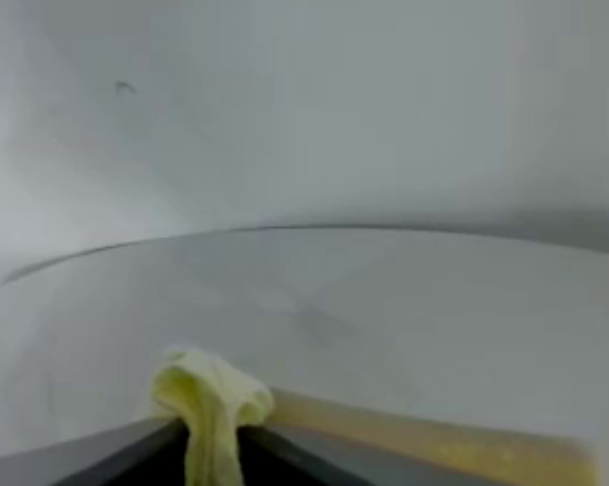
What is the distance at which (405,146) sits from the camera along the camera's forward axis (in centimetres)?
17.1

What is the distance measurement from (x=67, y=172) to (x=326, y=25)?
206mm

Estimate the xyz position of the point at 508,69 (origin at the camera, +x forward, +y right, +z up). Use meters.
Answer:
(0.133, 0.093, 0.074)

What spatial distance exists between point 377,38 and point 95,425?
267 mm

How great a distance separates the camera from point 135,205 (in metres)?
0.229

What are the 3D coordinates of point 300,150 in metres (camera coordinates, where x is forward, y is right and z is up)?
(0.181, -0.001, 0.051)

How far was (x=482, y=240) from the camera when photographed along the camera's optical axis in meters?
0.180

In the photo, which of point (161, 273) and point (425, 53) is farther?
point (161, 273)

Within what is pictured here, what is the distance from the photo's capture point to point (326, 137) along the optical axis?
17.2 cm

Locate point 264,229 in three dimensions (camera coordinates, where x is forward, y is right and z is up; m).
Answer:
(0.229, -0.027, 0.009)

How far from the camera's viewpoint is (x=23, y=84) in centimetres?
14.6

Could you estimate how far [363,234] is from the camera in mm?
205

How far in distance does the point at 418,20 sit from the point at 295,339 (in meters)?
0.159

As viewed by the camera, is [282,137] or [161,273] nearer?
[282,137]

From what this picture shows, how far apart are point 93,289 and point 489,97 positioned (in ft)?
1.012

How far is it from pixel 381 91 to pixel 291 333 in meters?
0.130

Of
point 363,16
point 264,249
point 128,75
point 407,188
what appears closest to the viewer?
point 363,16

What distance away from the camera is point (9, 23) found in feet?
0.377

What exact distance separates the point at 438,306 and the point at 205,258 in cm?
15.3

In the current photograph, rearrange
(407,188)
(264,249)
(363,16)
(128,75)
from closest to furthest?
1. (363,16)
2. (128,75)
3. (407,188)
4. (264,249)

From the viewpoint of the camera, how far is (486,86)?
0.463ft

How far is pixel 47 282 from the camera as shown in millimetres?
281

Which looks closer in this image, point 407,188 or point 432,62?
point 432,62
